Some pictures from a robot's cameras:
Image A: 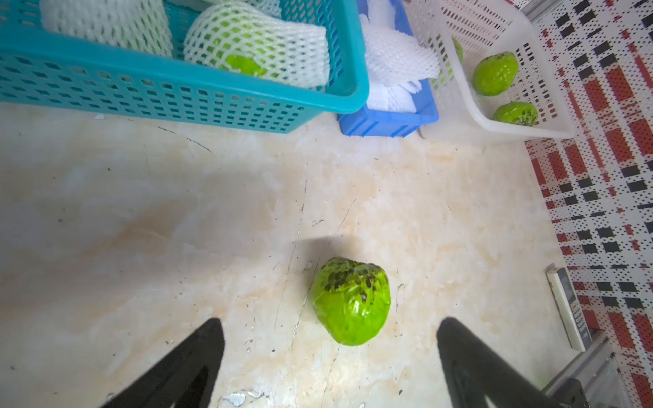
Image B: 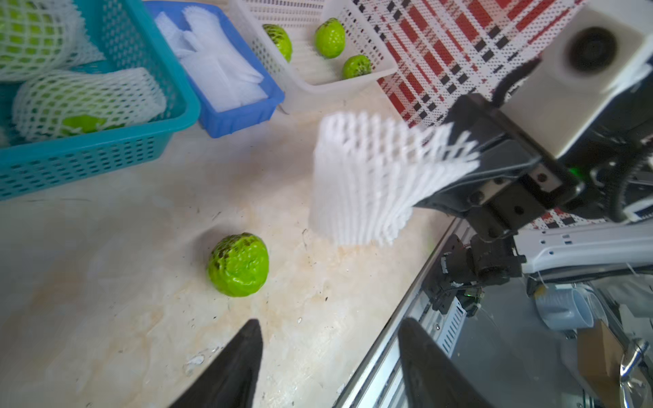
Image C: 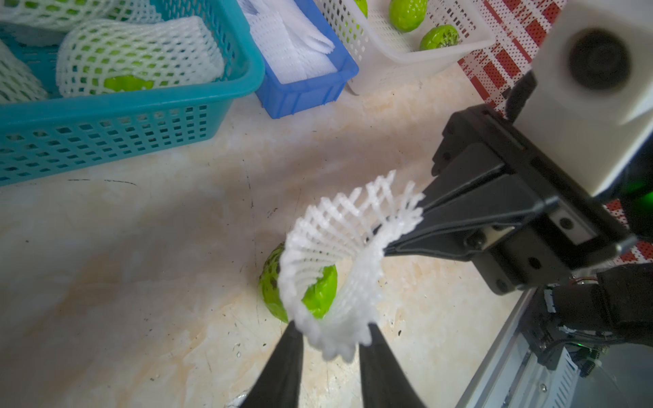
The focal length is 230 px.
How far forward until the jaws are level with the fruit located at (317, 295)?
7.1 centimetres
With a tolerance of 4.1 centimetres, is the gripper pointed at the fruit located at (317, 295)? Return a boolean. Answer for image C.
false
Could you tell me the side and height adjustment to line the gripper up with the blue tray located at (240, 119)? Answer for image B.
14.0 centimetres left, 3.3 centimetres up
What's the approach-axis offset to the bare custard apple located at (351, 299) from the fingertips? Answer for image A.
6.6 centimetres
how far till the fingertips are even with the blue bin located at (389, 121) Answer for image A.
22.1 centimetres
